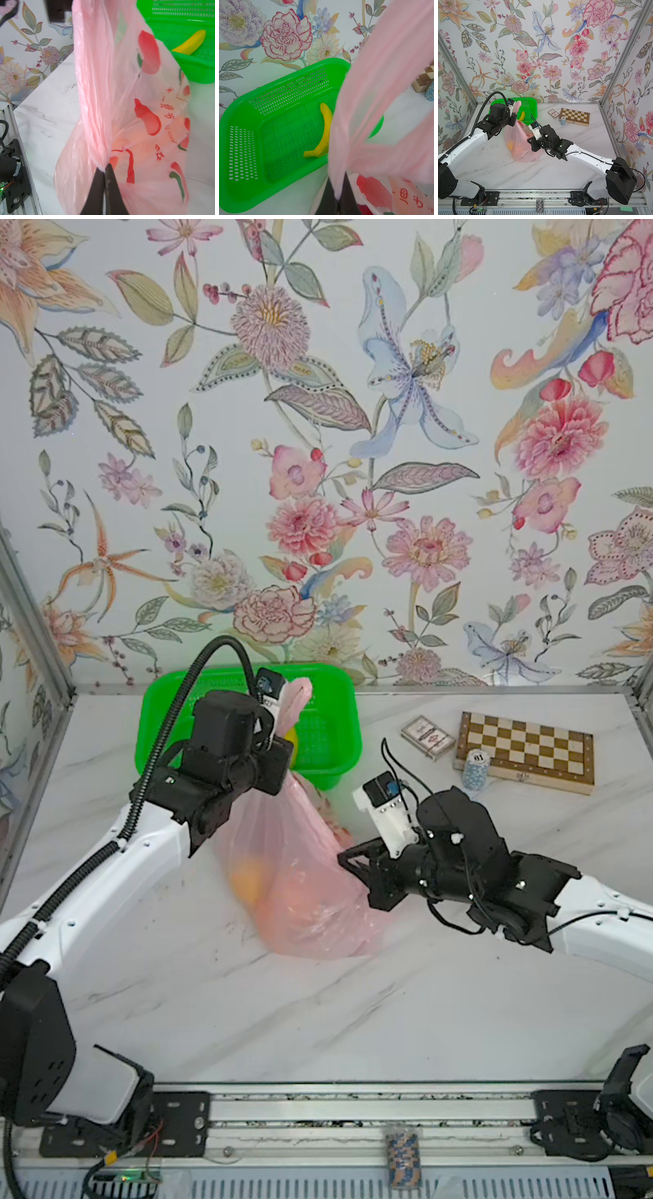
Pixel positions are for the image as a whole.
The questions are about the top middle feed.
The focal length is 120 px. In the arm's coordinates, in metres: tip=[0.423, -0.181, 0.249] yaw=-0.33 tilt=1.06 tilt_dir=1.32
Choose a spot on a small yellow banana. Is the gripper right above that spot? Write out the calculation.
Small yellow banana: at (325, 130)
Going straight down, the gripper lands at: (349, 185)
Offset right in the image ≈ -0.055 m
Offset up in the image ≈ 0.118 m
Image right, in the arm's axes = (cos(yaw), sin(yaw)) = (cos(-0.33), sin(-0.33)) = (0.946, -0.324)
Image up, in the arm's axes = (-sin(yaw), cos(yaw)) = (0.324, 0.946)
Move = offset right × image right + offset up × image up = -0.055 × (0.946, -0.324) + 0.118 × (0.324, 0.946) = (-0.014, 0.129) m
Goal = tip + move = (0.423, -0.181) + (-0.014, 0.129) = (0.409, -0.052) m
Distance to move = √((-0.014)² + 0.129²) = 0.130 m
Lined up (within 0.02 m)? 0.130 ≥ 0.02, so no
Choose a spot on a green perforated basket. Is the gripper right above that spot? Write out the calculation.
Green perforated basket: at (242, 149)
Going straight down, the gripper lands at: (349, 185)
Offset right in the image ≈ -0.270 m
Offset up in the image ≈ 0.075 m
Image right, in the arm's axes = (cos(yaw), sin(yaw)) = (cos(-0.33), sin(-0.33)) = (0.946, -0.324)
Image up, in the arm's axes = (-sin(yaw), cos(yaw)) = (0.324, 0.946)
Move = offset right × image right + offset up × image up = -0.270 × (0.946, -0.324) + 0.075 × (0.324, 0.946) = (-0.231, 0.158) m
Goal = tip + move = (0.423, -0.181) + (-0.231, 0.158) = (0.192, -0.023) m
Distance to move = √((-0.231)² + 0.158²) = 0.280 m
Lined up (within 0.02 m)? 0.280 ≥ 0.02, so no
